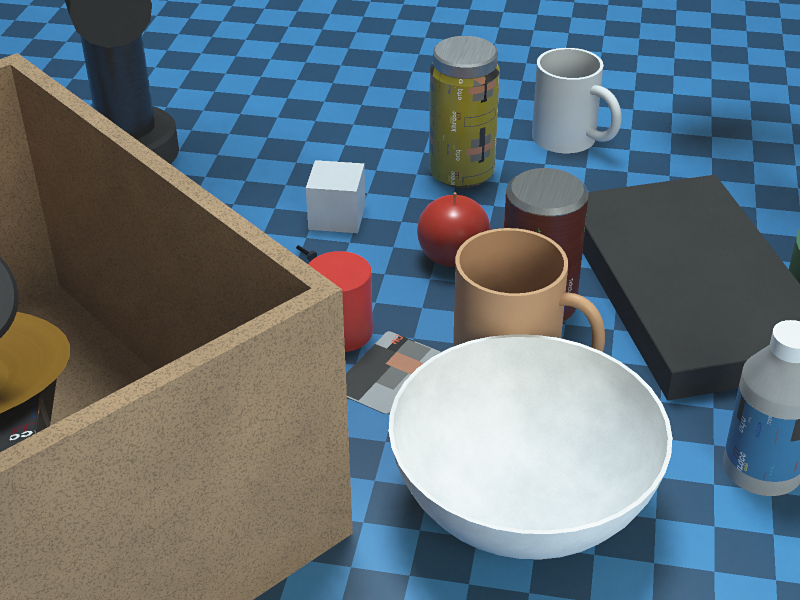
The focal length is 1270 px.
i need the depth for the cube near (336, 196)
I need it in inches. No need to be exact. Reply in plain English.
It's 46 in away.
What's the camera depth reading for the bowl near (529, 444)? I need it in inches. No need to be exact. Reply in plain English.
Depth: 38 in.
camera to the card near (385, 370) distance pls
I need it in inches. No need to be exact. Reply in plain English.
Depth: 41 in.
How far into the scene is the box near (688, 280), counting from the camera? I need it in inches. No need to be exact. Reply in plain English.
Approximately 42 in.
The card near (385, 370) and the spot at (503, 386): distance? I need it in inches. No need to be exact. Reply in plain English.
Around 5 in, point to point.
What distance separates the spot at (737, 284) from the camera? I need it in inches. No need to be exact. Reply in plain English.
Maybe 42 in.
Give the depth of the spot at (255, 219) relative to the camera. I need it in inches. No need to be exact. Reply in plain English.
It's roughly 47 in from the lens.
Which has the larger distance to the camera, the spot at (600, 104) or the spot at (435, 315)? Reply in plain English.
The more distant is the spot at (600, 104).
